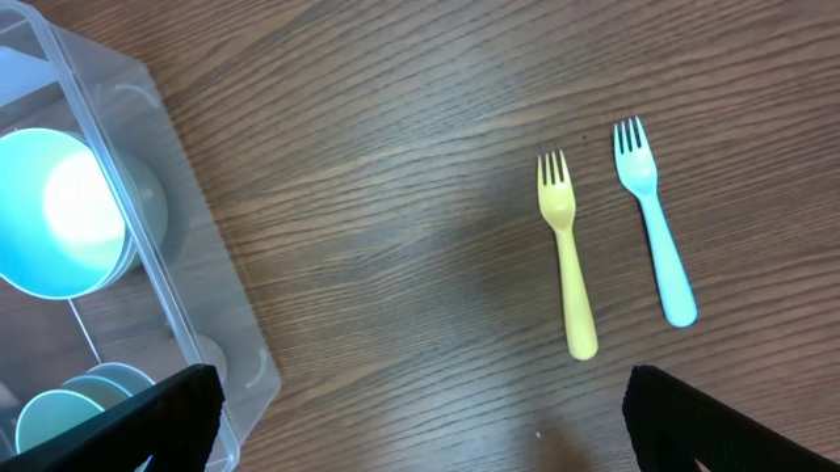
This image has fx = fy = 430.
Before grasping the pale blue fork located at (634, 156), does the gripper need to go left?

no

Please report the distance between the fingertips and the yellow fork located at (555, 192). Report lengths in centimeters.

24.6 cm

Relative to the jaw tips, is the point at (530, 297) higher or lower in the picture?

higher

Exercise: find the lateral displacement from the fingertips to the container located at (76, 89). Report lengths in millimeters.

198 mm left

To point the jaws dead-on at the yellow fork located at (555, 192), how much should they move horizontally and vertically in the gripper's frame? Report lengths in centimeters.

10.0 cm right, 2.9 cm down

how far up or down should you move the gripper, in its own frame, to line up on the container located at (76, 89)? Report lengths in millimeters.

46 mm up

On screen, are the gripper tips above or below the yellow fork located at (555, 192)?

below

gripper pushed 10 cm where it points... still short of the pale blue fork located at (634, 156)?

yes

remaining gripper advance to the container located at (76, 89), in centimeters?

18.3 cm

